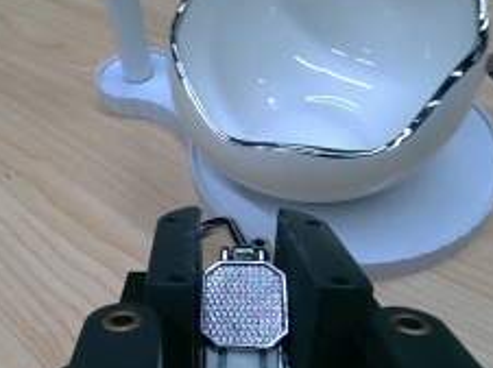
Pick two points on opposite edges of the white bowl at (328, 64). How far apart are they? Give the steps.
True size ≈ 12.1 cm
Edge pixels: (173, 87), (478, 87)
Size in the image = 478 − 173 = 305 px
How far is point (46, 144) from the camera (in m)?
0.310
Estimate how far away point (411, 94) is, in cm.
23.5
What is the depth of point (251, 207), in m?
0.243
